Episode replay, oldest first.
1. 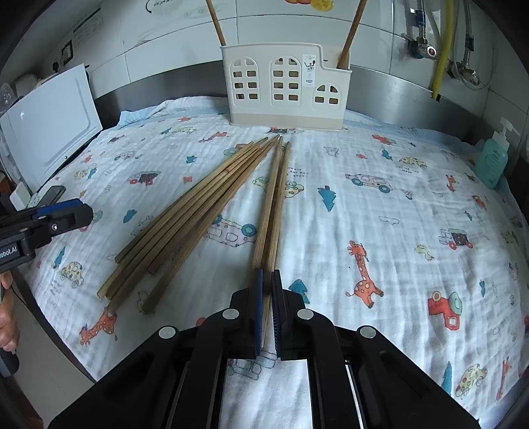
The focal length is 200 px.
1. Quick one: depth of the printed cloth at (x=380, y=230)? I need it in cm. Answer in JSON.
{"estimate_cm": 15.8}
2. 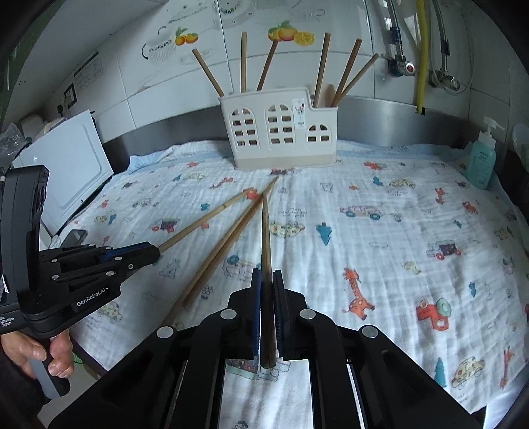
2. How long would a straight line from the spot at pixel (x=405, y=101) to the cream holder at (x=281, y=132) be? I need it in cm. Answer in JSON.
{"estimate_cm": 34.6}
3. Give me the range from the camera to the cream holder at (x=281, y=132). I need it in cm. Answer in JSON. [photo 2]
{"estimate_cm": 30.9}
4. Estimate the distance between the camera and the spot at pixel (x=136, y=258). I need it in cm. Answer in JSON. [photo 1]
{"estimate_cm": 14.5}
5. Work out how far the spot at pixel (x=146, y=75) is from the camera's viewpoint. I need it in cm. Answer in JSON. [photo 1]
{"estimate_cm": 36.3}
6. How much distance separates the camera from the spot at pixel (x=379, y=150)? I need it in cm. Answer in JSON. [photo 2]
{"estimate_cm": 37.7}
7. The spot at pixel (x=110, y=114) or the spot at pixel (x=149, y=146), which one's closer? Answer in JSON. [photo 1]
{"estimate": "spot at pixel (x=149, y=146)"}
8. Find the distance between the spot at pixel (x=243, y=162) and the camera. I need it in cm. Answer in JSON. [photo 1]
{"estimate_cm": 22.3}
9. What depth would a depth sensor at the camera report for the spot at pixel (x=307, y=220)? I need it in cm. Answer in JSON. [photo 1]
{"estimate_cm": 16.7}
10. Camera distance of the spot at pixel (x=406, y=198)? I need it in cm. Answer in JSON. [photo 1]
{"estimate_cm": 18.4}
